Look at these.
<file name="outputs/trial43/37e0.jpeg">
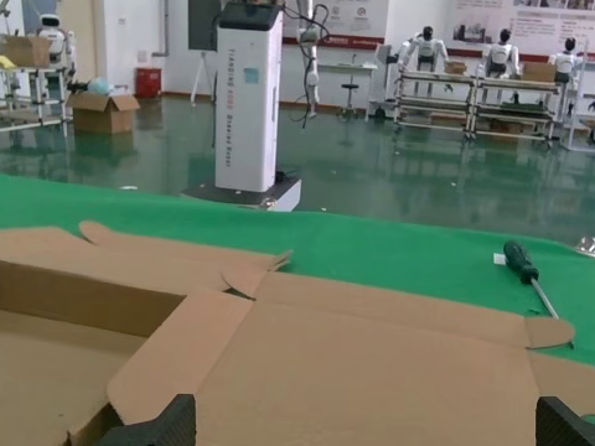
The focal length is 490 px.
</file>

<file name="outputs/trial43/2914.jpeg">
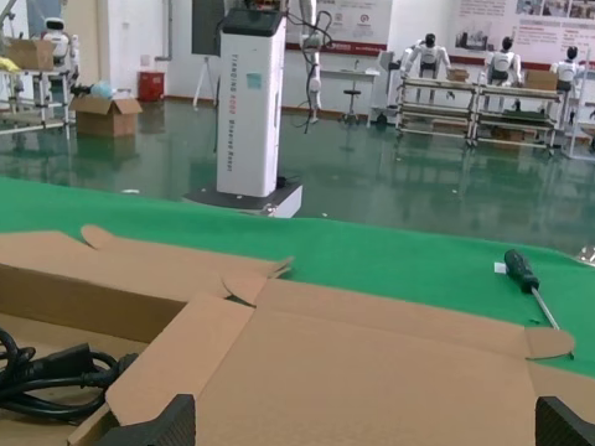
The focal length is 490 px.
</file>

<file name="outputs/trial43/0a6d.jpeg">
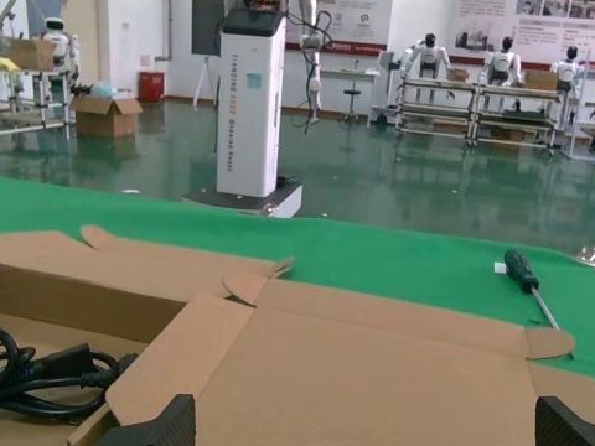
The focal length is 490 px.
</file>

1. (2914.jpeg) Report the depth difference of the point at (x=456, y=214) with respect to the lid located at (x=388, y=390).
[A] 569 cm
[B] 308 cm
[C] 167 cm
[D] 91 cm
B
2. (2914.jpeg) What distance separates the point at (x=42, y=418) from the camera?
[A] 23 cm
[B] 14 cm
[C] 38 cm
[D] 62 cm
C
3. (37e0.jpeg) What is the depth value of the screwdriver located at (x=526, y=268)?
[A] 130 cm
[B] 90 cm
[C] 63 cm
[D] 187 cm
C
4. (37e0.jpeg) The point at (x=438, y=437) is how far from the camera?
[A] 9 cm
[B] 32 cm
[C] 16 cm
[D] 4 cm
B
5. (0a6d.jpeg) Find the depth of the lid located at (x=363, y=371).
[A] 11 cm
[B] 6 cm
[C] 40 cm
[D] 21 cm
C
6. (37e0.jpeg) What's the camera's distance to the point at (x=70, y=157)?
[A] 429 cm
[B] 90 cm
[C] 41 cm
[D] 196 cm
A
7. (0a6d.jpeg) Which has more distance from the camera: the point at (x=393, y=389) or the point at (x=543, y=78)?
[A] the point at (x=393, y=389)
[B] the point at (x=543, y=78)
B
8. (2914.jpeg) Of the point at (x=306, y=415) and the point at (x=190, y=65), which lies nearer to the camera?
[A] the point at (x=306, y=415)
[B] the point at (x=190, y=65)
A
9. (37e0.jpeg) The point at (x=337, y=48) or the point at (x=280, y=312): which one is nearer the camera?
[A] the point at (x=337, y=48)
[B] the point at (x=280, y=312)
B
